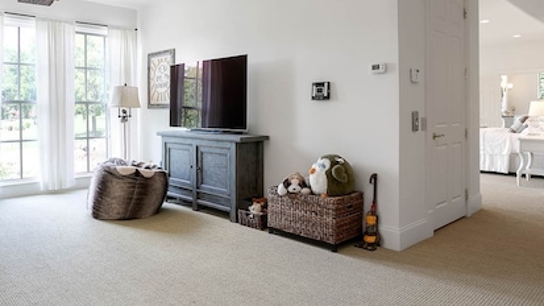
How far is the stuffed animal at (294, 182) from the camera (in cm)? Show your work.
Endpoints: (276, 191), (311, 189)
Real span ≈ 30.5 cm
Apparent span = √((311 - 276)² + (191 - 189)²) = 35 px
Focal length ≈ 420 px
Distance from the camera = focal length × real span / apparent span = 420 × 30.5 / 35 = 366.0 cm
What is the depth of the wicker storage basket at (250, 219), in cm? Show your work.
Endpoints: (237, 217), (267, 221)
Real span ≈ 29.0 cm
Apparent span = √((267 - 237)² + (221 - 217)²) = 30 px
Distance from the camera = focal length × real span / apparent span = 420 × 29.0 / 30 = 406.0 cm
